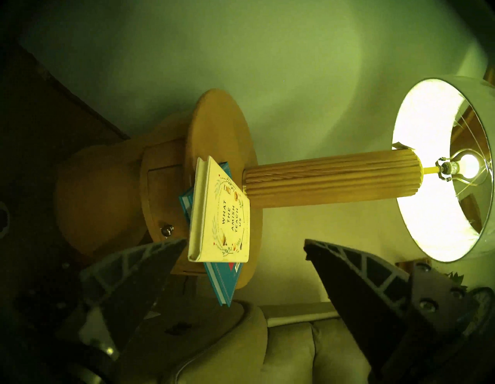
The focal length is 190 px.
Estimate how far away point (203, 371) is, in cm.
24.7
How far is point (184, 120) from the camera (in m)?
0.339
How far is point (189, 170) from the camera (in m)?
0.274
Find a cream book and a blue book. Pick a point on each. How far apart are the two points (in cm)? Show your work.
Cream book: at (219, 236), depth ≈ 24.8 cm
Blue book: at (222, 273), depth ≈ 29.0 cm
Gap in the image plane ≈ 7.0 cm
Depth gap = 29.0 − 24.8 = 4.2 cm
Distance = √(gap in the image plane² + depth gap²) = √(7.0² + 4.2²) = 8.2 cm
